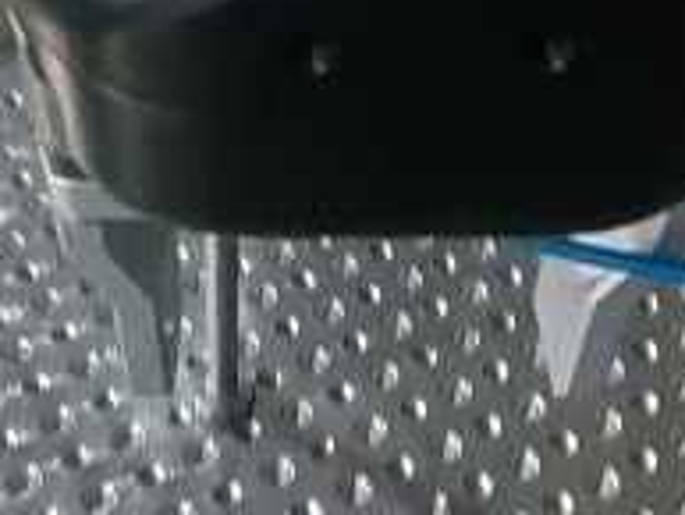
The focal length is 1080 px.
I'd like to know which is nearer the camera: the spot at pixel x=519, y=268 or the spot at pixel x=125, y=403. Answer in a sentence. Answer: Comparing the spot at pixel x=519, y=268 with the spot at pixel x=125, y=403, the nearer to the camera is the spot at pixel x=125, y=403.
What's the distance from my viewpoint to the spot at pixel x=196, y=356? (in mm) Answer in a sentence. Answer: The estimated depth of the spot at pixel x=196, y=356 from the camera is 296 mm.
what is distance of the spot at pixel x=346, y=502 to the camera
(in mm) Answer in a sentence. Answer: The spot at pixel x=346, y=502 sits 265 mm from the camera.
